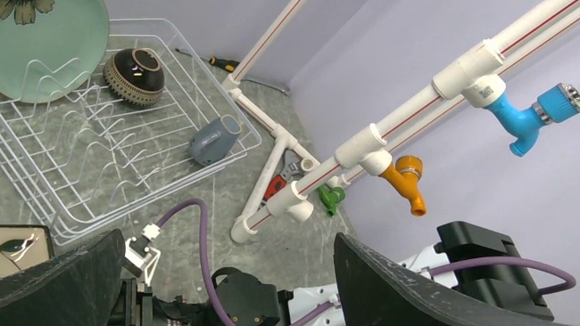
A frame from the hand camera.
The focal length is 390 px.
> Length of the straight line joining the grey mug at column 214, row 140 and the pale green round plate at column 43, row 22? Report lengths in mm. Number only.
303
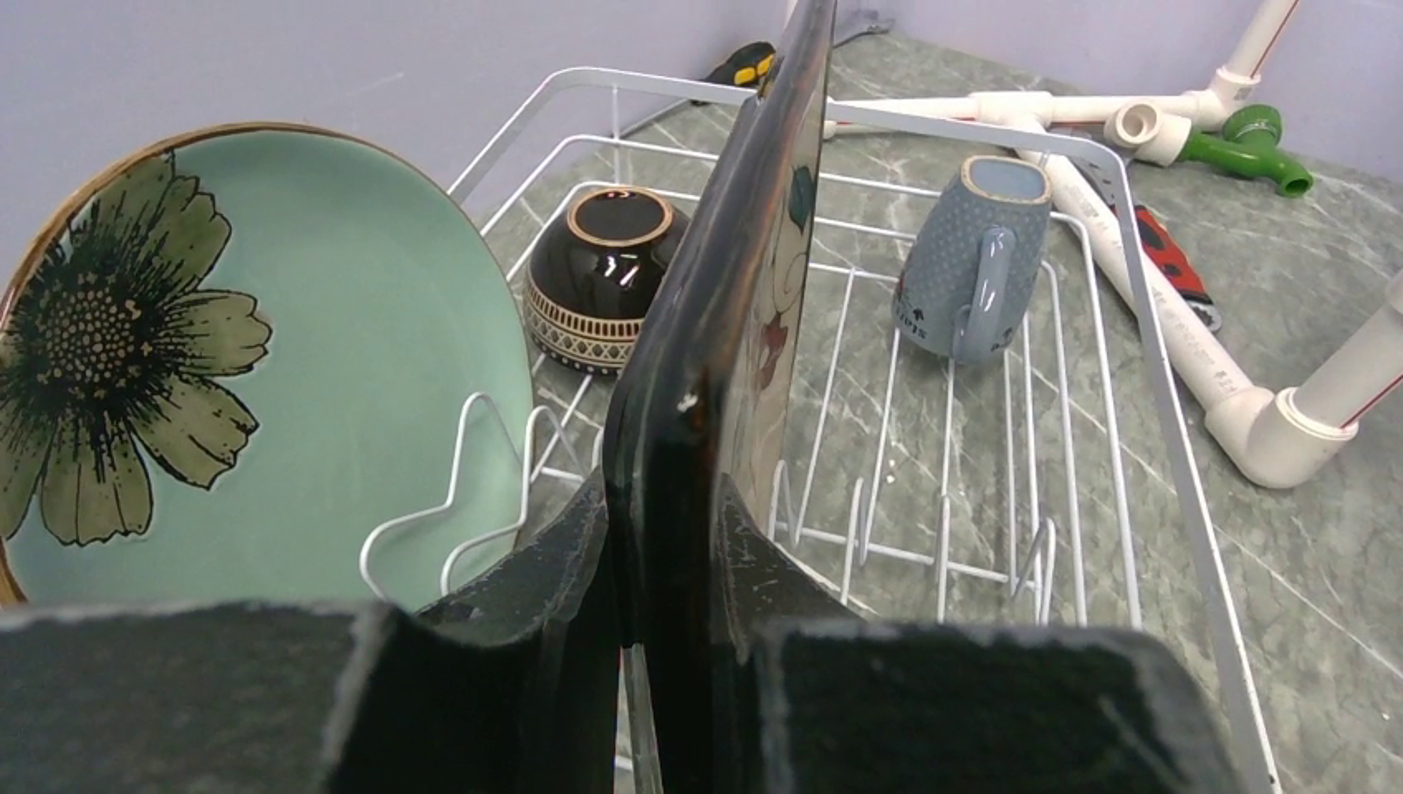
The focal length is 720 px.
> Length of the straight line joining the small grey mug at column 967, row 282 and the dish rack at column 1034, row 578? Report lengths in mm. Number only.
143
